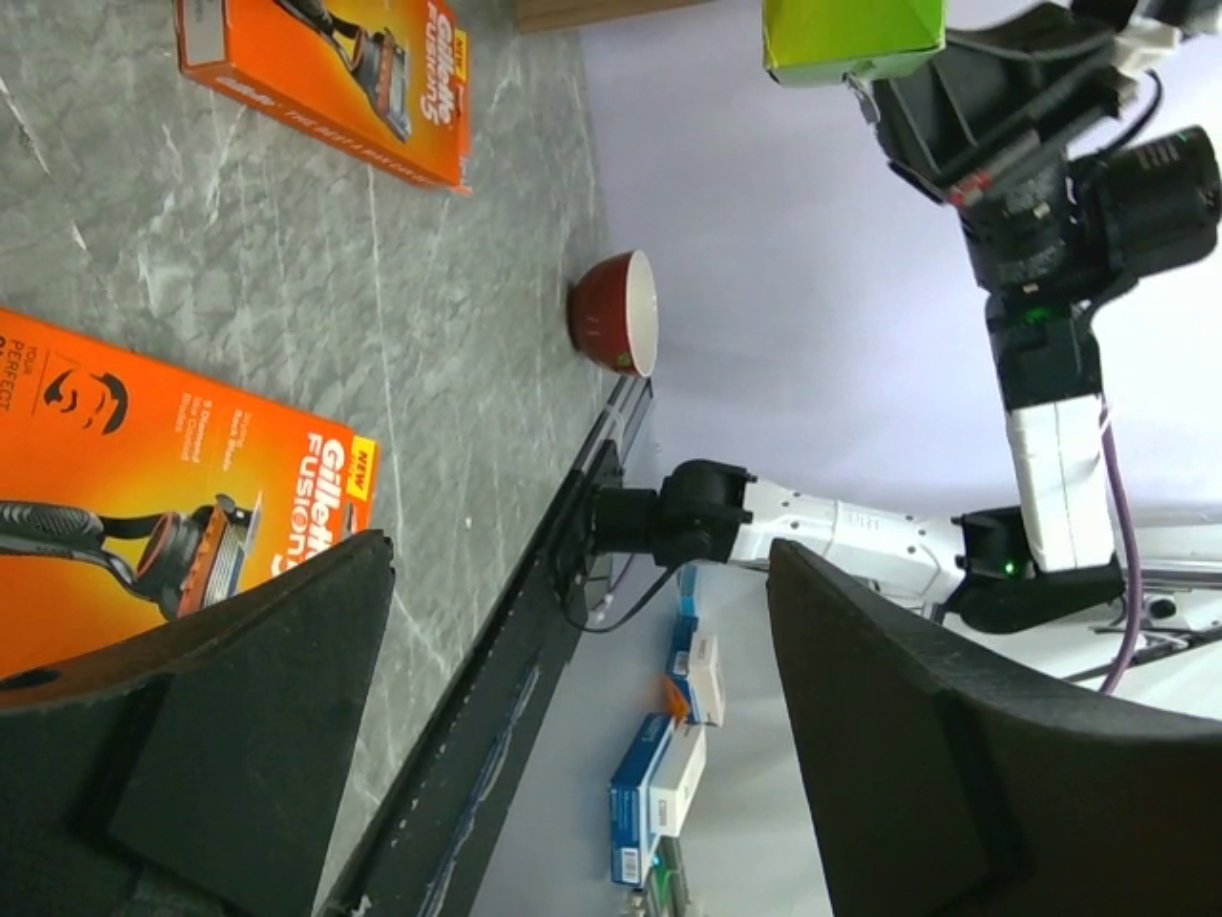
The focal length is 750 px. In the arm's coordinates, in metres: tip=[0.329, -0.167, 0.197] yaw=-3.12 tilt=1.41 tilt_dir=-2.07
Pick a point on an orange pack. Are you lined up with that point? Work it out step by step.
Orange pack: at (163, 488)
Going straight down, the gripper lands at: (11, 549)
Error right in the picture ≈ 0.045 m
Error up in the picture ≈ 0.022 m
Picture right, in the arm's axes = (cos(yaw), sin(yaw)) = (cos(-3.12), sin(-3.12)) = (-1.000, -0.022)
Picture up, in the arm's axes = (-sin(yaw), cos(yaw)) = (0.022, -1.000)
Move = error right × picture right + error up × picture up = 0.045 × (-1.000, -0.022) + 0.022 × (0.022, -1.000) = (-0.045, -0.023) m
Target = tip + move = (0.329, -0.167) + (-0.045, -0.023) = (0.284, -0.190) m
Distance to move = √((-0.045)² + (-0.023)²) = 0.051 m
Lined up (within 0.02 m)? 0.051 ≥ 0.02, so no
